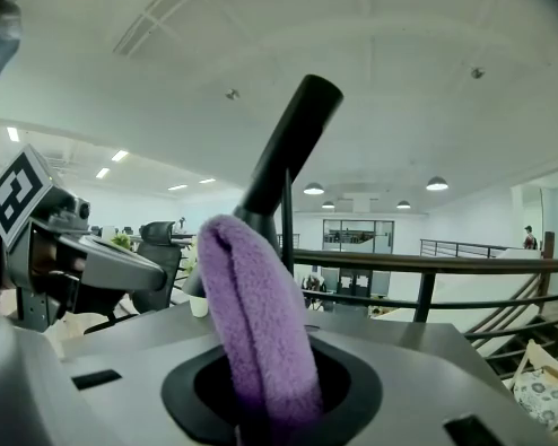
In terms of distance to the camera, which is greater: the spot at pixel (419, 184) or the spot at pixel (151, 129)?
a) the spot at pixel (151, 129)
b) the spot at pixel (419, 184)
b)
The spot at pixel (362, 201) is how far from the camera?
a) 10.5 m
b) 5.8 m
b)
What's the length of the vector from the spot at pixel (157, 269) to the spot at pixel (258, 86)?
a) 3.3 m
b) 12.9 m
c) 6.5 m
a)
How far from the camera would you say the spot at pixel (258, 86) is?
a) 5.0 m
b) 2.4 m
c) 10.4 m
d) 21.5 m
b)
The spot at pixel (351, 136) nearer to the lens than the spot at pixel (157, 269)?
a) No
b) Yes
a)
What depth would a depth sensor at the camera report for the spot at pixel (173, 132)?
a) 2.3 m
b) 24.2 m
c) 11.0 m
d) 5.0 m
a)
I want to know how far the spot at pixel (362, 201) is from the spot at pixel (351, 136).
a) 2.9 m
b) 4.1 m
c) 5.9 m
a)
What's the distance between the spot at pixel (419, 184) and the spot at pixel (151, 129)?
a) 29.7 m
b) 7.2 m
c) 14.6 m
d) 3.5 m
b)
